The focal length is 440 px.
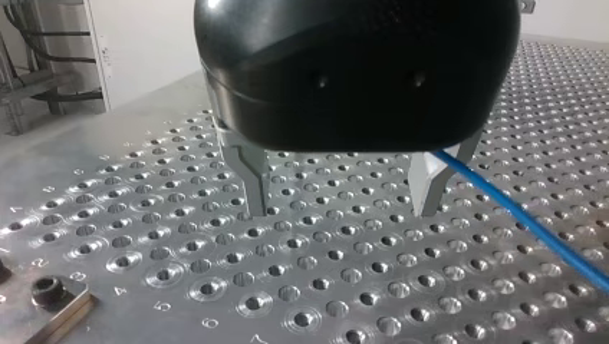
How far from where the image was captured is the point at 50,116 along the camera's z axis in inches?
75.36

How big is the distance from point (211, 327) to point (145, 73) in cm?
153.2

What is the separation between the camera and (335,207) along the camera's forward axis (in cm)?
22.8

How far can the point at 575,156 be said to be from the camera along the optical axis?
0.29 meters

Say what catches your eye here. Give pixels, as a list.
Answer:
- blue cable (517, 215)

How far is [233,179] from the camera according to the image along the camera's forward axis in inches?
9.69

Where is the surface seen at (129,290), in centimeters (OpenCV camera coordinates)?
(-7.0, 4.1, 17.0)

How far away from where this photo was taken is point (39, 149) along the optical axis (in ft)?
0.87

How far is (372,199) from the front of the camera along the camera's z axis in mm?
235

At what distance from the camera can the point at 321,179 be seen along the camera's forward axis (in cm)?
25.2

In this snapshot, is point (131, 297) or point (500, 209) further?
point (500, 209)

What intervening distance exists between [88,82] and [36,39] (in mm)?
246

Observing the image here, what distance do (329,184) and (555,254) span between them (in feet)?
0.39

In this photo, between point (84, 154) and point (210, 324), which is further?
point (84, 154)

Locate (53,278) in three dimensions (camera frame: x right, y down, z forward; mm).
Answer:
(-92, 34, 158)

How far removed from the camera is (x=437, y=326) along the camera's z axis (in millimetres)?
163

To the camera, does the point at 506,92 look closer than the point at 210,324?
No
